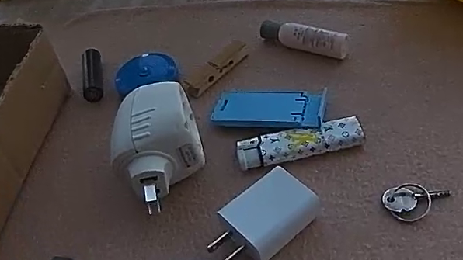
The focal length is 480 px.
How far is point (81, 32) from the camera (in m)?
0.426
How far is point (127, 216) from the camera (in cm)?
28.6
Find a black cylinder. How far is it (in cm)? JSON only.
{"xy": [93, 74], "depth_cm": 36.2}
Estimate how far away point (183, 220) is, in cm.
28.3
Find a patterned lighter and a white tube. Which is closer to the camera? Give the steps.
Patterned lighter: pixel (303, 142), depth: about 30.6 cm
White tube: pixel (307, 39), depth: about 36.8 cm
Depths: 30.6 < 36.8
Closer: patterned lighter
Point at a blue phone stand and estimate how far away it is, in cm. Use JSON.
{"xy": [268, 109], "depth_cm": 32.7}
